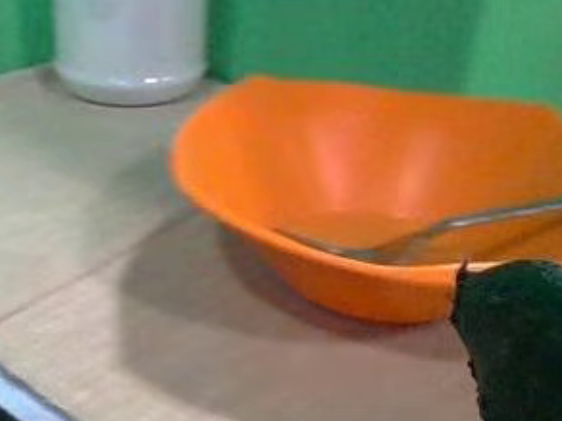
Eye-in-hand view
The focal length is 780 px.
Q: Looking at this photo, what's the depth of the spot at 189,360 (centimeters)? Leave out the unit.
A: 27.1
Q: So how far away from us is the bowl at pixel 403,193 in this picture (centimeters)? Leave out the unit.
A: 37.6
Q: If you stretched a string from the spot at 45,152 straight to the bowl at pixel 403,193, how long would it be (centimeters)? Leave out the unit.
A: 19.9
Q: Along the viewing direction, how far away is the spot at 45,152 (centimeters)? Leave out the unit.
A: 43.1
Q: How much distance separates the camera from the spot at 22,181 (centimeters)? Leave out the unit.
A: 39.6
